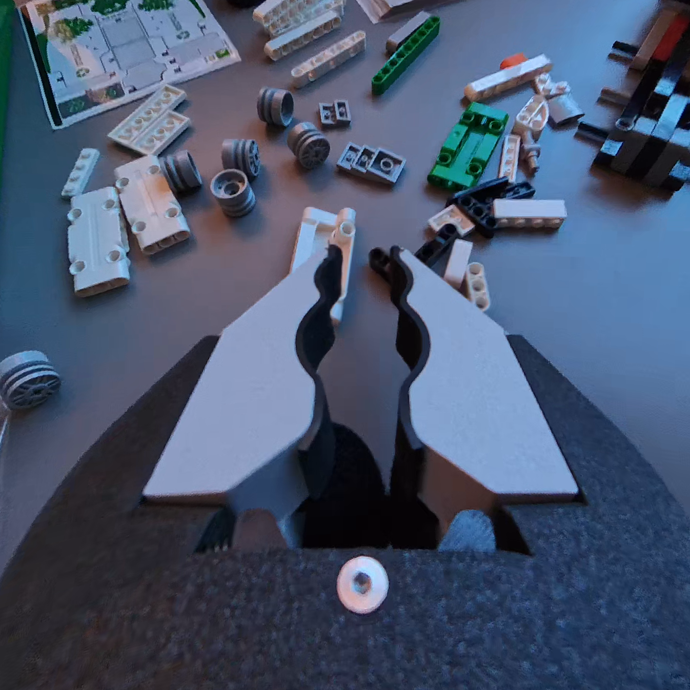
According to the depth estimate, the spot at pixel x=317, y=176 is 21 cm from the camera.
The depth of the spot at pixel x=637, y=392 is 16 cm.
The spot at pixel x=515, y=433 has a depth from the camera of 7 cm.
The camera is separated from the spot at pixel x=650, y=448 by 15 cm.
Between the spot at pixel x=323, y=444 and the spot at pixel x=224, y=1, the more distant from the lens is the spot at pixel x=224, y=1.
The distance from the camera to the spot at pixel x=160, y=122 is 23 cm.
